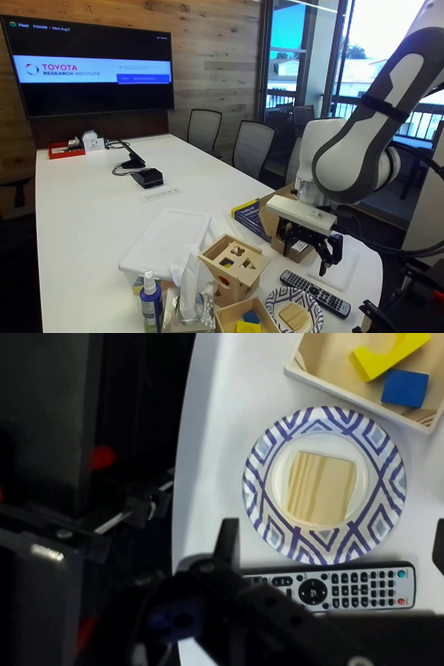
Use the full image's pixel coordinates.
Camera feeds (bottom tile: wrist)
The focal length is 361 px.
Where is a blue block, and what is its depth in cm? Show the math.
Position in the image: (406, 388)
Endpoints: (383, 384), (426, 392)
Size in the image = sqrt((426 - 383)^2 + (392 - 384)^2) = 44 px
Real size ≈ 3.7 cm
Distance from the camera = focal length * real size / size in the image = 361 * 3.7 / 44 = 30.4 cm
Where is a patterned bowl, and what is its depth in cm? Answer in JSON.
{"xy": [257, 484], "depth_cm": 34.6}
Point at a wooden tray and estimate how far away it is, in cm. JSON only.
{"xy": [337, 336], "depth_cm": 33.1}
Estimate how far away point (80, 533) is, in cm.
20.6
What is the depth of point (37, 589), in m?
0.26
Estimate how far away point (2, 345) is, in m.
0.21
